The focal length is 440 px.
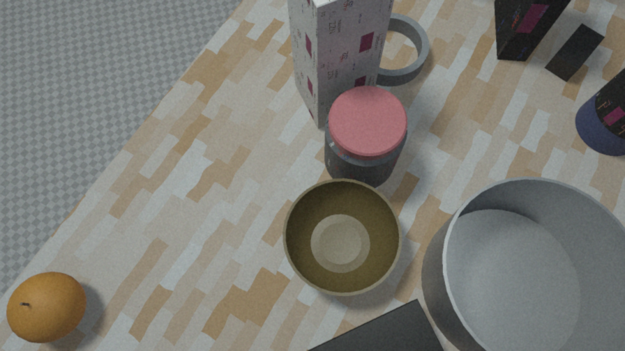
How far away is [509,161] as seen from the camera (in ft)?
1.659

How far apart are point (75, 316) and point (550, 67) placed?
1.963ft

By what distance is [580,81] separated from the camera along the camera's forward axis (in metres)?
0.541

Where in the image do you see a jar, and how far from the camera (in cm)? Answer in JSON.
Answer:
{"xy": [365, 135], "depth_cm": 40.8}

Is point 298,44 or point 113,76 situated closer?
point 298,44

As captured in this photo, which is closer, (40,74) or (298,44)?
(298,44)

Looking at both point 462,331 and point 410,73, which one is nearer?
point 462,331

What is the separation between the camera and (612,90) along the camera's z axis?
456mm

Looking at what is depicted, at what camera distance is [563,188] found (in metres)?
0.399

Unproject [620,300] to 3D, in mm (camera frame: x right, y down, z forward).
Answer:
(274, 111, 389)

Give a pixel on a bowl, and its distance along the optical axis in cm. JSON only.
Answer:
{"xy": [342, 237], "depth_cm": 47.4}

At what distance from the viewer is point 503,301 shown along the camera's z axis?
0.448 m

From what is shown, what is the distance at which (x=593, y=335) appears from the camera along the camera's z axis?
1.316 ft

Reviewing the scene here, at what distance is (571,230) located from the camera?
43.9 centimetres

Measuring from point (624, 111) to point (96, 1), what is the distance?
73.04 inches

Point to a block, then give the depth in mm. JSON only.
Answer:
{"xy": [574, 52], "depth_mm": 522}

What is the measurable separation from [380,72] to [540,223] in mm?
246

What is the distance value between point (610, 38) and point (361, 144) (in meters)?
0.400

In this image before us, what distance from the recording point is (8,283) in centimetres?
136.0

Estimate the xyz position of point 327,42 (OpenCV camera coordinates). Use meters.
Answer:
(0.013, -0.114, 0.375)
